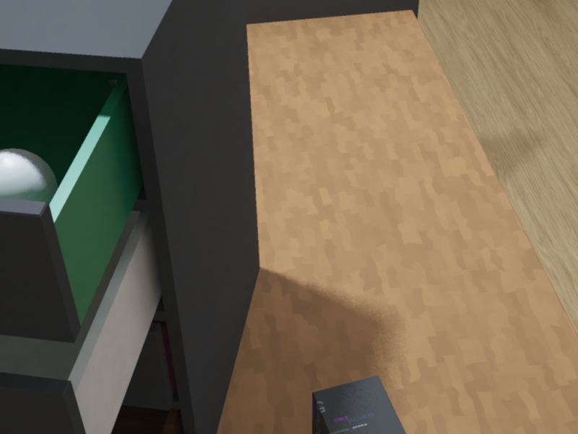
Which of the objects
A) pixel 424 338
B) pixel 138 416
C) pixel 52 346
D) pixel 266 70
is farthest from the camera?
pixel 266 70

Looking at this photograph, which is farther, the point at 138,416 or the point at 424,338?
the point at 424,338

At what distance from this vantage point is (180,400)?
2.559 ft

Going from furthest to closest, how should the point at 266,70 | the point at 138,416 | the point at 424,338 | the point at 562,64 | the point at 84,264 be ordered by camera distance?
the point at 562,64, the point at 266,70, the point at 424,338, the point at 138,416, the point at 84,264

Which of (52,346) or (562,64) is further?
(562,64)

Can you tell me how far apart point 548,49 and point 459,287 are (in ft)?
6.097

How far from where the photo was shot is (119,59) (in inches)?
21.78

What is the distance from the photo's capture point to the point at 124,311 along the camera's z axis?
62.7 cm

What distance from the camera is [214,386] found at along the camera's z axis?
2.862 ft

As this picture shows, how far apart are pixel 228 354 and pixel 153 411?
9.5 cm

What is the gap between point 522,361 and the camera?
3.183 feet

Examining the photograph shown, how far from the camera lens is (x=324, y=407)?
831mm

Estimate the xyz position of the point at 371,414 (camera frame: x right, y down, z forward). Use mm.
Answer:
(76, 182, 825)

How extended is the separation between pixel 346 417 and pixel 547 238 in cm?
138.9

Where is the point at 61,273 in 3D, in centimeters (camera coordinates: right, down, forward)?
(-12.7, 3.1, 49.8)

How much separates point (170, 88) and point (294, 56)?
2.779 feet

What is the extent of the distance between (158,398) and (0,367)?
15.1cm

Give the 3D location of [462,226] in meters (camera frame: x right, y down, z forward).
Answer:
(0.220, 0.011, 1.135)

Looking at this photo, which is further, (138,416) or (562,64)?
(562,64)

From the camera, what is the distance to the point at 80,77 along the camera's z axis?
29.28 inches

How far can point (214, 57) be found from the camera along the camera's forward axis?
74.3 centimetres

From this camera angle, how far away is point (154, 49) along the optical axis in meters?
0.576

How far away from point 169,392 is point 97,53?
12.96 inches
